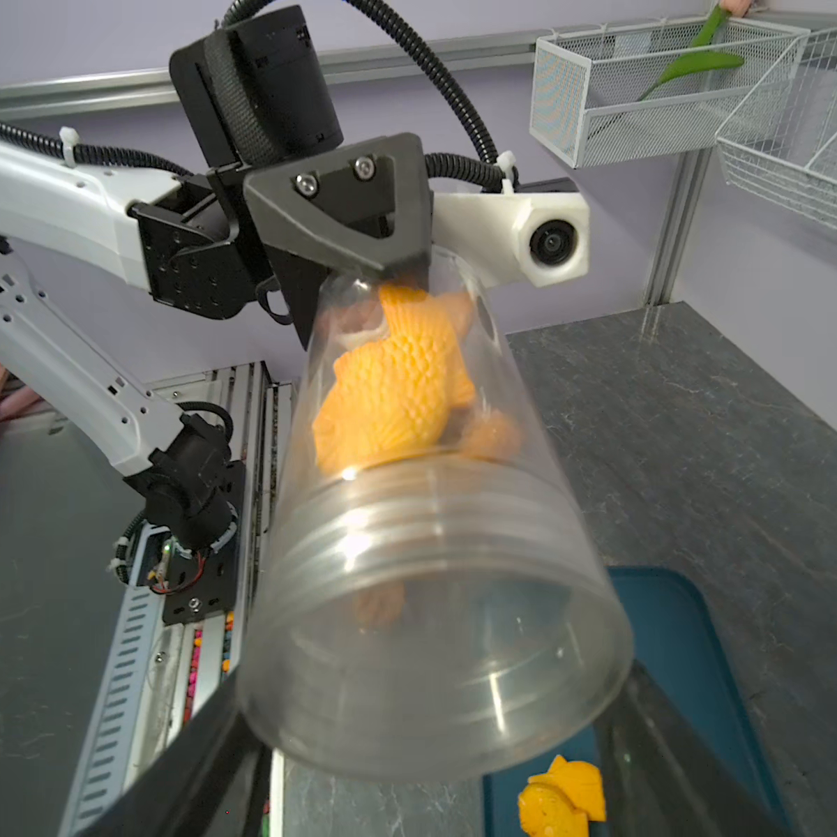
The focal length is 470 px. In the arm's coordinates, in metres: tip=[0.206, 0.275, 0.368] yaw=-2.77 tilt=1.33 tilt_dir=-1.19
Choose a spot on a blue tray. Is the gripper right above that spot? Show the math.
Blue tray: pixel (678, 649)
Going straight down, the gripper lands: below the picture
Error right in the picture ≈ 0.208 m
Error up in the picture ≈ 0.155 m
Picture right, in the arm's axes = (cos(yaw), sin(yaw)) = (cos(-2.77), sin(-2.77)) = (-0.932, -0.363)
Picture up, in the arm's axes = (-sin(yaw), cos(yaw)) = (0.363, -0.932)
Move = error right * picture right + error up * picture up = 0.208 * (-0.932, -0.363) + 0.155 * (0.363, -0.932) = (-0.138, -0.220) m
New position = tip + move = (0.206, 0.275) + (-0.138, -0.220) = (0.068, 0.055) m
Length of the move = sqrt((-0.138)^2 + (-0.220)^2) = 0.260 m
Lined up (within 0.02 m)? 0.260 >= 0.02, so no
